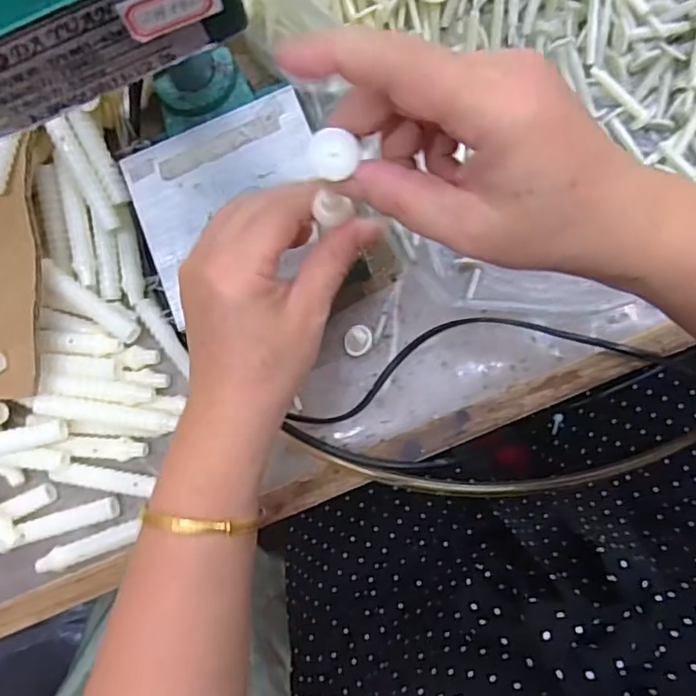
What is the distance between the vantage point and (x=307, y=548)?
490 millimetres

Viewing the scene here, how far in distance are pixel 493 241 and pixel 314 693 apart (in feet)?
1.191

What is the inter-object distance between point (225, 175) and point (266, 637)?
482 millimetres

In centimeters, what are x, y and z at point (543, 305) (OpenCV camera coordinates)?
(12.7, -2.7, 39.4)

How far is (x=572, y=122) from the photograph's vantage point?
19.2 centimetres

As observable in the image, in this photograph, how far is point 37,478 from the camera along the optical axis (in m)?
0.414

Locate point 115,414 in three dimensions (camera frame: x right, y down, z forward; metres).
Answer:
(-0.150, 0.043, 0.393)

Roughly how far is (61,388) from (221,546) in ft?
0.601

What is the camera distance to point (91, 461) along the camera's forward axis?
1.330 ft

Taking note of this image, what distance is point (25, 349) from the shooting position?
376 mm

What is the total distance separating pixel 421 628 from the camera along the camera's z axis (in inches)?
14.69

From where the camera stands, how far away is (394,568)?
0.443m

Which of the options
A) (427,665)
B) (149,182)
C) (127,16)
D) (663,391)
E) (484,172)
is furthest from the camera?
(663,391)

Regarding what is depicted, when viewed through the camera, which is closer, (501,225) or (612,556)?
(501,225)

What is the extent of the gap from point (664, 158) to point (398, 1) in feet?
0.639

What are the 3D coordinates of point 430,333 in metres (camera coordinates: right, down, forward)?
(0.055, -0.009, 0.401)

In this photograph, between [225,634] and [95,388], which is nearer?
[225,634]

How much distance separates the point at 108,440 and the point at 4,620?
12.6 cm

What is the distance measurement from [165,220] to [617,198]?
10.69 inches

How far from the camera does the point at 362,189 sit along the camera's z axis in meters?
0.222

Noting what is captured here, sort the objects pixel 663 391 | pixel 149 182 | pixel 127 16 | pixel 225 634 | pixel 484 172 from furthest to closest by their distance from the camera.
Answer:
1. pixel 663 391
2. pixel 149 182
3. pixel 225 634
4. pixel 484 172
5. pixel 127 16

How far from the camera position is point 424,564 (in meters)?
0.438
